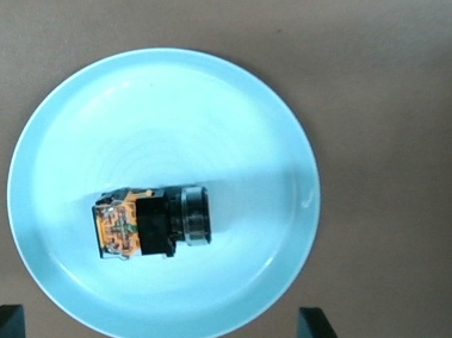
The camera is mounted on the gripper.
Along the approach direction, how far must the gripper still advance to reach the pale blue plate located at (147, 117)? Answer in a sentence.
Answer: Only counting the approach direction, the pale blue plate is forward of the fingertip plane by 12.2 centimetres.
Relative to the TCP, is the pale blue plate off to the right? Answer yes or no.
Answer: no
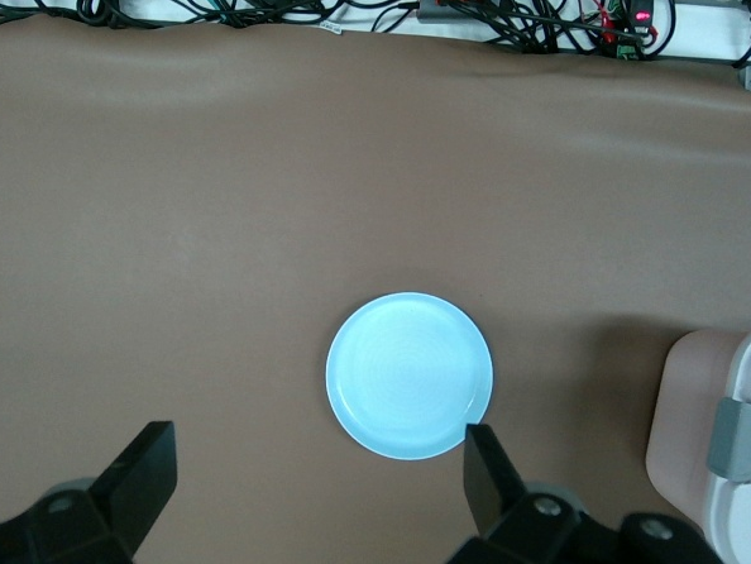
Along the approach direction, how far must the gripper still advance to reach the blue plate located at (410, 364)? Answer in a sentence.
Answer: Only counting the approach direction, the blue plate is forward of the fingertip plane by 39.0 centimetres.
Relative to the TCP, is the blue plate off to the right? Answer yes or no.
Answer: yes
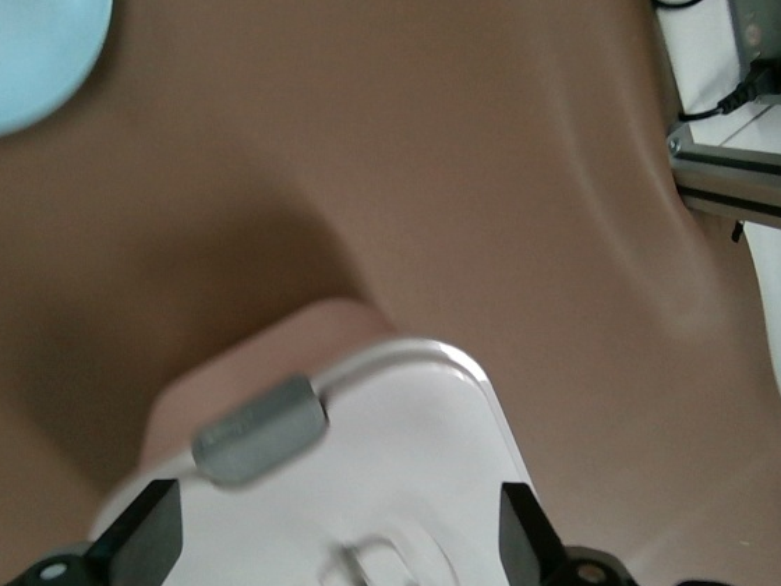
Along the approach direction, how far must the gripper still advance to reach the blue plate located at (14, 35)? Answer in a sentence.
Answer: Only counting the approach direction, the blue plate is forward of the fingertip plane by 14.8 centimetres.
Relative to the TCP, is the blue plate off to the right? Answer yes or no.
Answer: no
